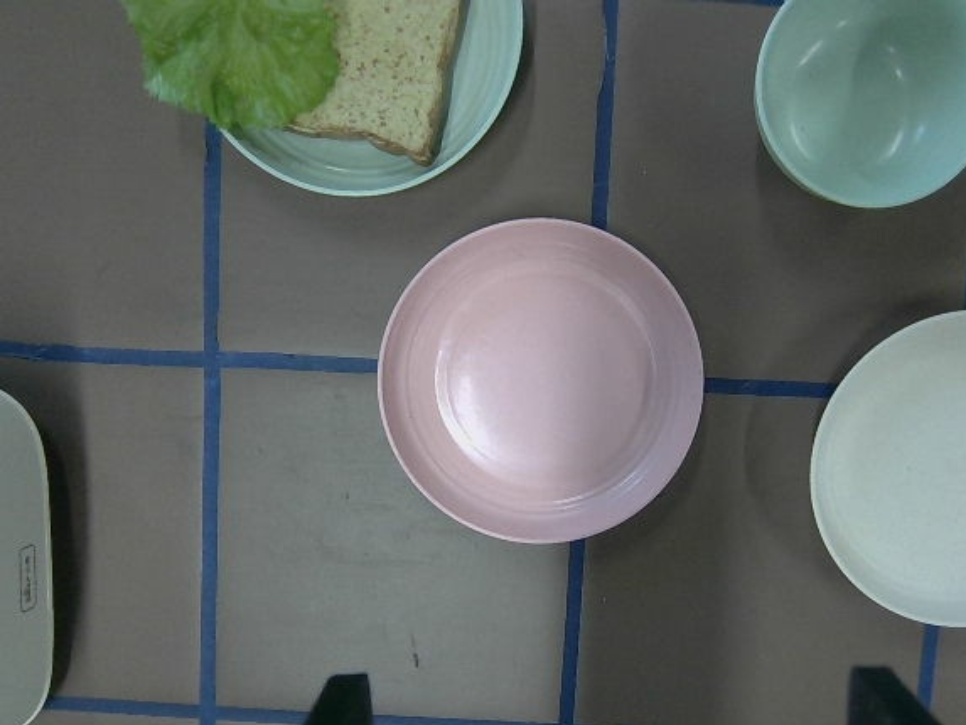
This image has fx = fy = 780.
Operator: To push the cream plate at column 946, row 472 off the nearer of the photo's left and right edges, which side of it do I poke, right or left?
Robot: Left.
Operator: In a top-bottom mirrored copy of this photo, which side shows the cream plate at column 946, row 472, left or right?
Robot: Right.
